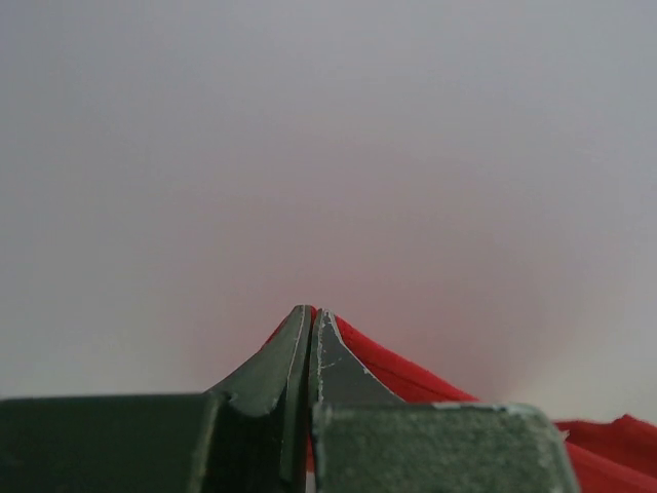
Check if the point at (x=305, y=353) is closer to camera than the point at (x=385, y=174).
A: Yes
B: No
A: Yes

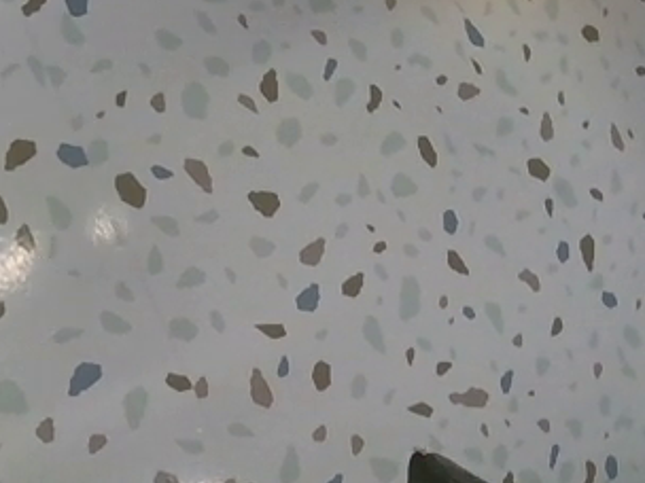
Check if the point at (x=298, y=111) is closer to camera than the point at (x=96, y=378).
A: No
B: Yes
A: No

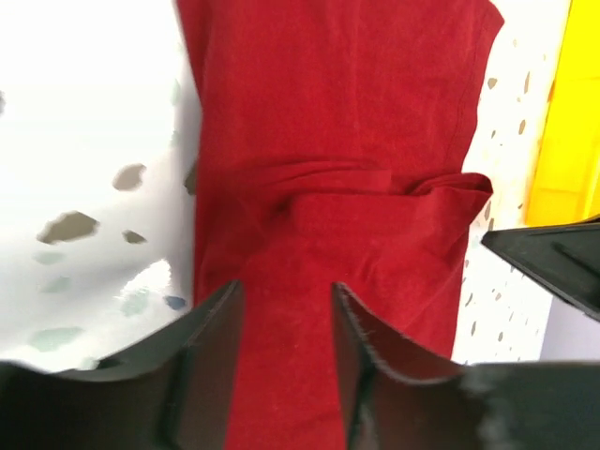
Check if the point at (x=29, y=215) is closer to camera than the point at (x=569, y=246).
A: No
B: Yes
B: Yes

